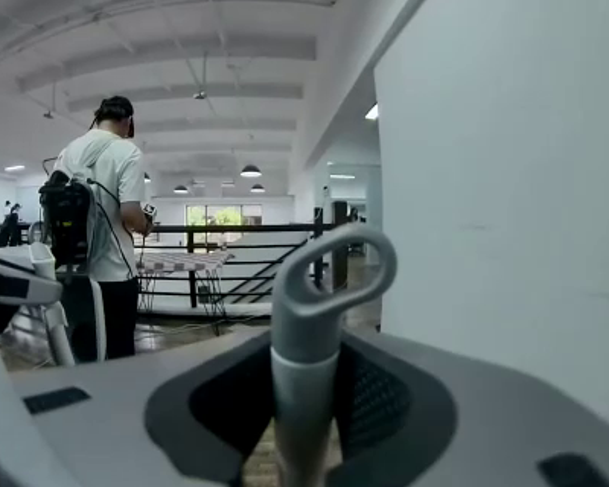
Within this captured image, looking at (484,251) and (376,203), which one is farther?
(376,203)

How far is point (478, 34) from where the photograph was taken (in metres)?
0.47

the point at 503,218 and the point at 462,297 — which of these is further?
the point at 462,297

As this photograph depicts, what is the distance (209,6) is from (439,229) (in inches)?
129.21

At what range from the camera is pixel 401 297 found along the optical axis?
1212 millimetres

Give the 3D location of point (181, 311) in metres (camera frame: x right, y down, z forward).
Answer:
(-1.317, 0.758, 2.333)

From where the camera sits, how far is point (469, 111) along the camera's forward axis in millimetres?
619

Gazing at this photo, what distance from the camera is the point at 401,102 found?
1.03 meters

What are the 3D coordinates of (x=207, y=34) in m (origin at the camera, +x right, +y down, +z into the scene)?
(-1.344, -2.769, 2.216)

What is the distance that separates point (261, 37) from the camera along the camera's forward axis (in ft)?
7.88

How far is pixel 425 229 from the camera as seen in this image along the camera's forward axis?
3.205ft

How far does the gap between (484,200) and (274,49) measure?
3427 millimetres

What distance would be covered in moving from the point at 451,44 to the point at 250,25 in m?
2.86

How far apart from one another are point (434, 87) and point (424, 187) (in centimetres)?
45.0

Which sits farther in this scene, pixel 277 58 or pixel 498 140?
pixel 277 58

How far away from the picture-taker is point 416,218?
1.04 meters

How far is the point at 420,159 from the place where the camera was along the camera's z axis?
948 millimetres
